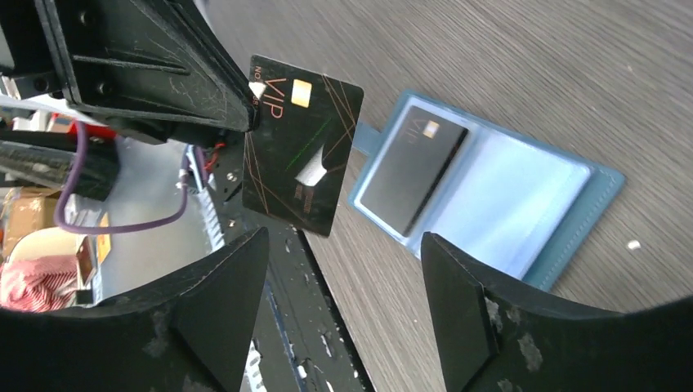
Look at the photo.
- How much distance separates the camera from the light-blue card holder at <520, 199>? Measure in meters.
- I'd say 0.202 m.
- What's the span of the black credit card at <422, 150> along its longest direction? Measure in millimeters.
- Around 84 mm long.
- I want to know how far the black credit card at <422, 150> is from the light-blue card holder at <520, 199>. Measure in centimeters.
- Best guess: 7.7 cm.
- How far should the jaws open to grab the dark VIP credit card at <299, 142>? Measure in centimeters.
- That'd be about 5.2 cm.
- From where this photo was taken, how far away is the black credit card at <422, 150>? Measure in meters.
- Its depth is about 0.253 m.
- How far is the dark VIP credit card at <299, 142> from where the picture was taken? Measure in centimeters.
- Its depth is about 16.6 cm.
